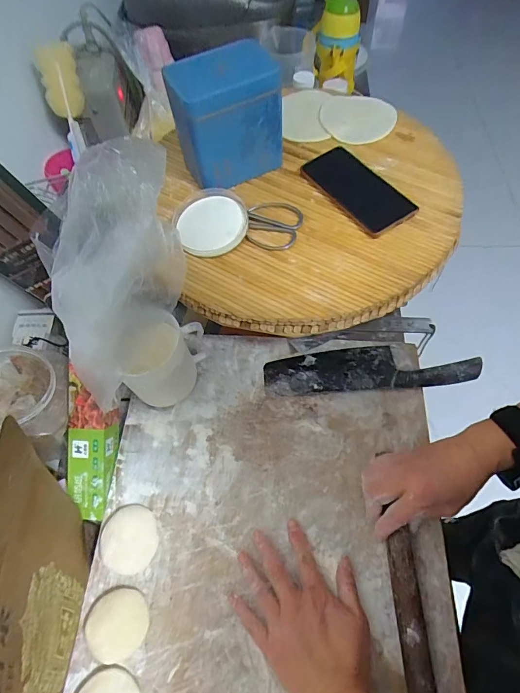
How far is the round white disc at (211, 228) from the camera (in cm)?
51.2
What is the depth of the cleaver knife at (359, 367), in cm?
52.8
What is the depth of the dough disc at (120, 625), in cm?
41.3
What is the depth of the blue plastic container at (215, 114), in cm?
52.1
